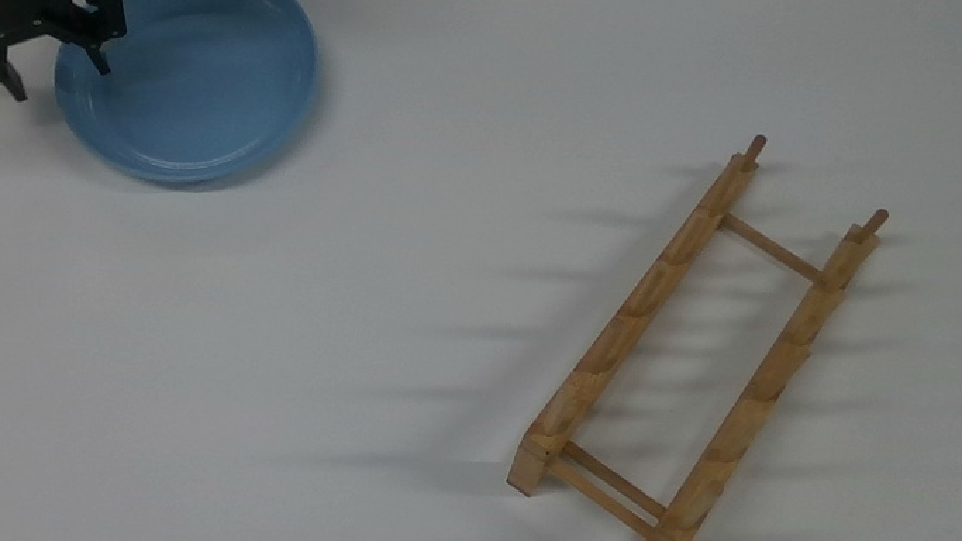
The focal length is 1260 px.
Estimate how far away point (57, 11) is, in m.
0.832
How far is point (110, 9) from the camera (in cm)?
84.7
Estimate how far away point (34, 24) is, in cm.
82.2
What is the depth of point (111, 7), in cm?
84.7
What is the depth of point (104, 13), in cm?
84.9
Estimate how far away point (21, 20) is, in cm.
78.6
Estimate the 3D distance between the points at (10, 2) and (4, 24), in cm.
2.2
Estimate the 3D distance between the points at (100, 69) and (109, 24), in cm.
5.8
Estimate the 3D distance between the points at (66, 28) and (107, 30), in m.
0.033
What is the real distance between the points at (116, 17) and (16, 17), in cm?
9.1
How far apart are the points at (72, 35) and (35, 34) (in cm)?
2.4
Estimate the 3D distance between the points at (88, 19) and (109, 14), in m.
0.032
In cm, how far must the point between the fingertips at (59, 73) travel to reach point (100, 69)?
3.3
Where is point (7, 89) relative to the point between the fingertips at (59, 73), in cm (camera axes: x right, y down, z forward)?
-3.2, 1.4, -1.8
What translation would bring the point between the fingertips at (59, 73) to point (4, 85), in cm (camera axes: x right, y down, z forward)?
-3.3, 1.2, -2.4
